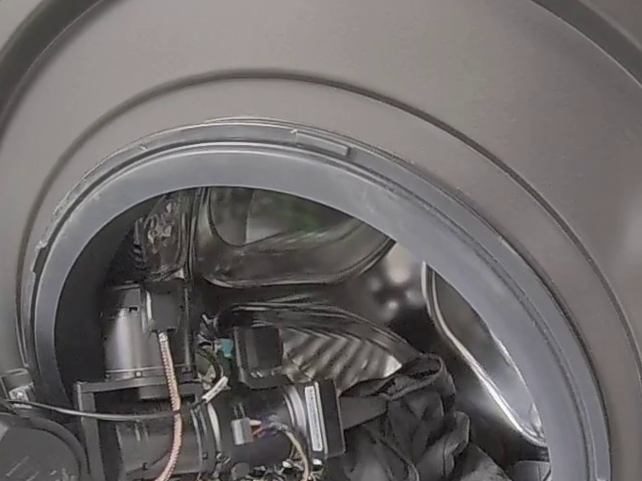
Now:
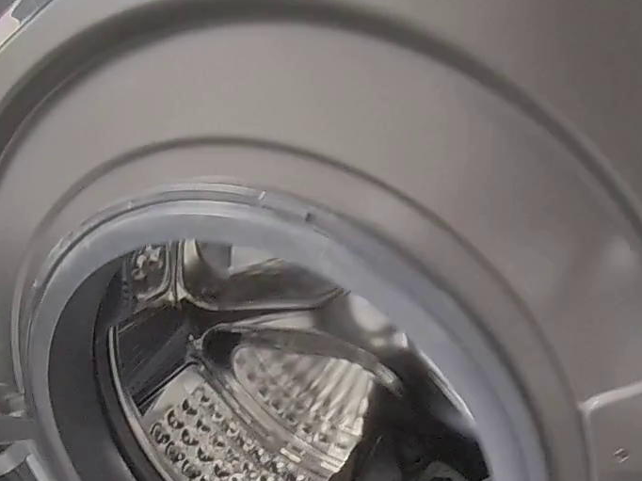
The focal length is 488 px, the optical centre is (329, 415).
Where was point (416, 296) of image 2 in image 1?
[470, 242]
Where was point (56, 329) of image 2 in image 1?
[63, 294]
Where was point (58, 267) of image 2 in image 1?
[65, 224]
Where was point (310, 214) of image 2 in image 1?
[350, 151]
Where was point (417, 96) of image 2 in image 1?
[474, 18]
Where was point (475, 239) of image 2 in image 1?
[537, 180]
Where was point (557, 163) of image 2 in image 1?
[631, 94]
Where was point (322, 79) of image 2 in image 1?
[366, 1]
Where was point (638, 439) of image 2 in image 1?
out of view
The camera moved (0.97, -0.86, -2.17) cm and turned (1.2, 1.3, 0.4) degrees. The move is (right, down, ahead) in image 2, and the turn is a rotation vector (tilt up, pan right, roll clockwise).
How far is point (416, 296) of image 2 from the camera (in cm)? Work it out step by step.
Match in image 1: (470, 242)
Lens distortion: too large to triangulate
Depth by eye ~ 16.9 cm
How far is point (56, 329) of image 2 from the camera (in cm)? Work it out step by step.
Match in image 1: (63, 294)
Lens distortion: too large to triangulate
Depth by eye ~ 25.1 cm
